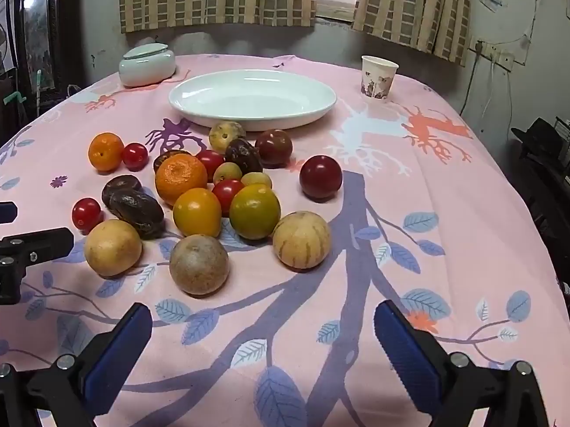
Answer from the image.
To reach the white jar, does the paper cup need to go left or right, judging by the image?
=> left
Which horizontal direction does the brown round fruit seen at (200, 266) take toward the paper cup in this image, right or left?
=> right
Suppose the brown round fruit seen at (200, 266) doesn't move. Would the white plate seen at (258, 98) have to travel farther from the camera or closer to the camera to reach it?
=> closer
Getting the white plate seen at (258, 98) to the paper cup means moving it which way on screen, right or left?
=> right
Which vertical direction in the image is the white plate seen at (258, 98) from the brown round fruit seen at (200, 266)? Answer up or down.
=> up
